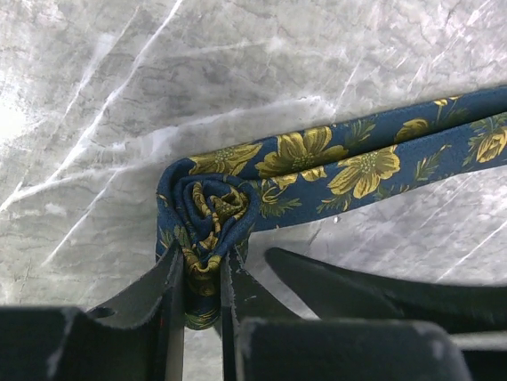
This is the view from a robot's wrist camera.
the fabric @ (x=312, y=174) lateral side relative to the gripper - Right.
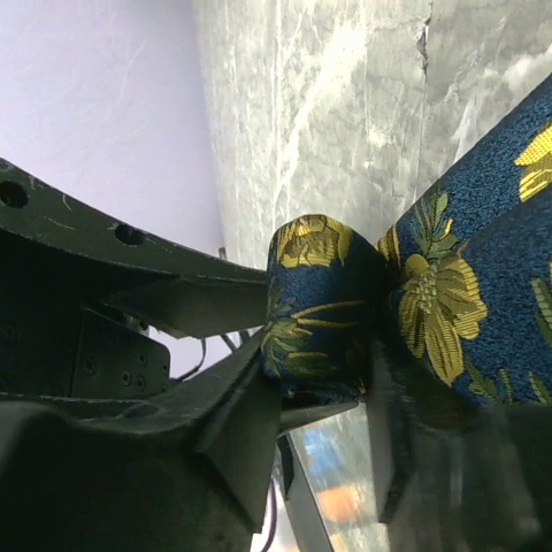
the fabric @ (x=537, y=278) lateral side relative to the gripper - Right.
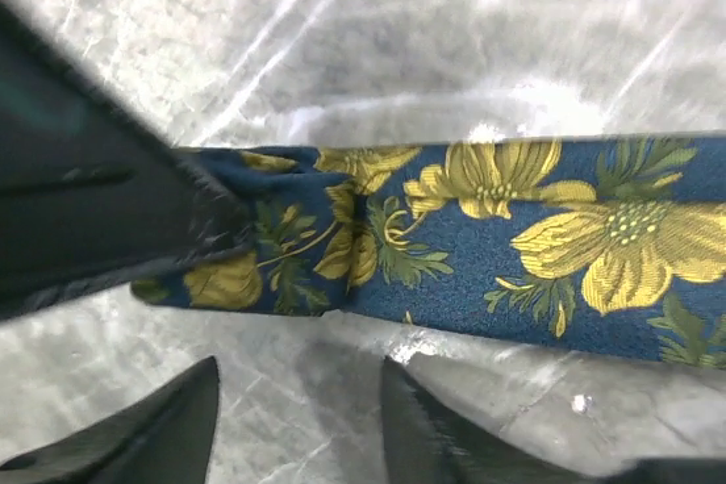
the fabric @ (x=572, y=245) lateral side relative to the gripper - Right.
